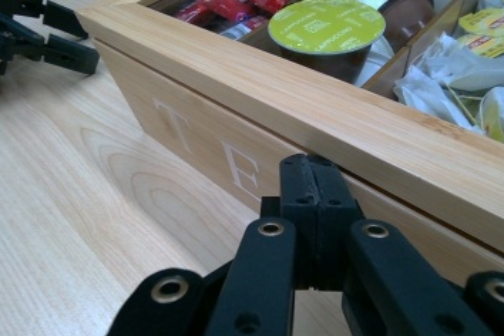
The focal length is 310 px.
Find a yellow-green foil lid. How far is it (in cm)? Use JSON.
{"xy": [319, 26], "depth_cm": 13.8}
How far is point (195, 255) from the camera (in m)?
0.165
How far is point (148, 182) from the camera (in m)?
0.200
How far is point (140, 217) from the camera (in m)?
0.183
